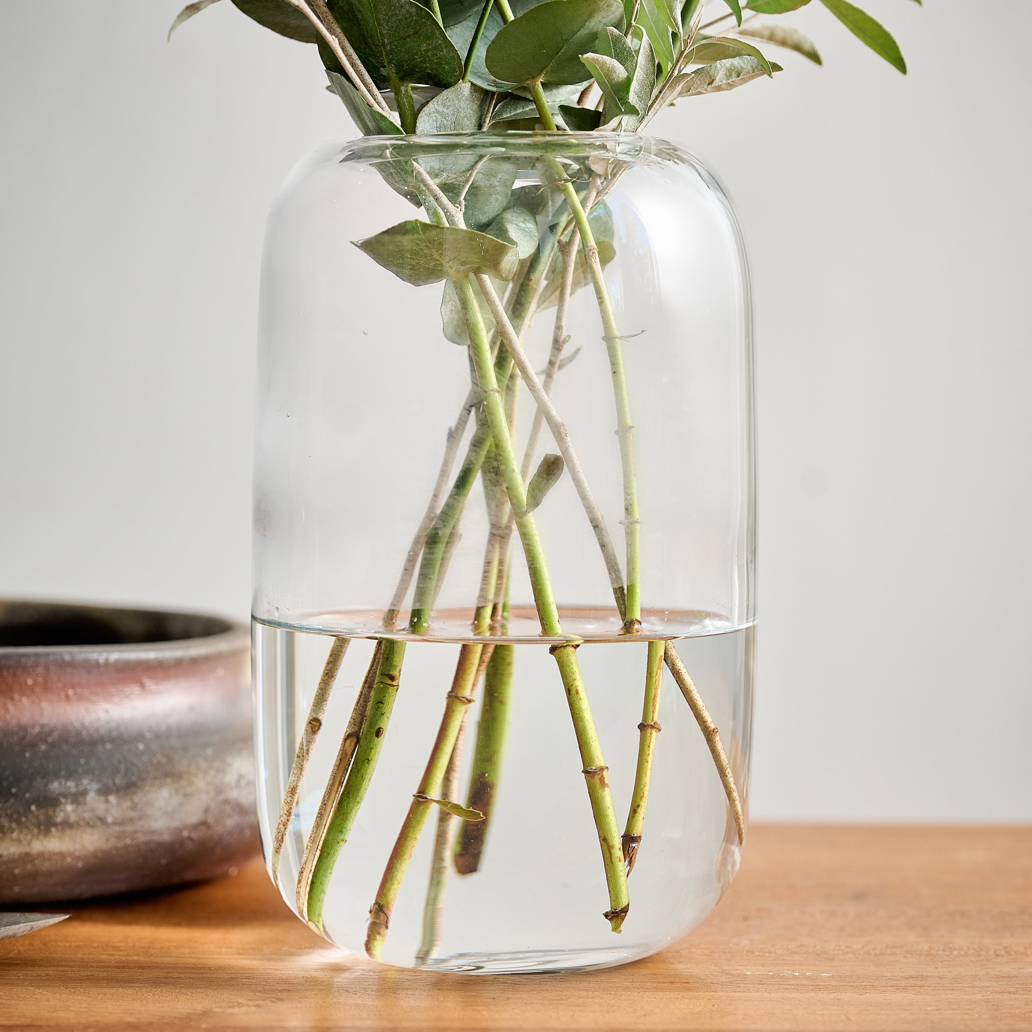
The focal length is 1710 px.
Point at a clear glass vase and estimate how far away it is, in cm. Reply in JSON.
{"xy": [501, 547], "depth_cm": 51.6}
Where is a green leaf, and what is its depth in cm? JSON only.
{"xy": [439, 252], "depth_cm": 49.8}
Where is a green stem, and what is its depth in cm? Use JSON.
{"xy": [548, 614], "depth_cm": 50.4}
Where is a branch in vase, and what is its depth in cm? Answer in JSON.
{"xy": [336, 781], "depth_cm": 51.5}
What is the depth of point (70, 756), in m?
0.577
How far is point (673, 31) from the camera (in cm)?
49.9
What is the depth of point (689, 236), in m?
0.536
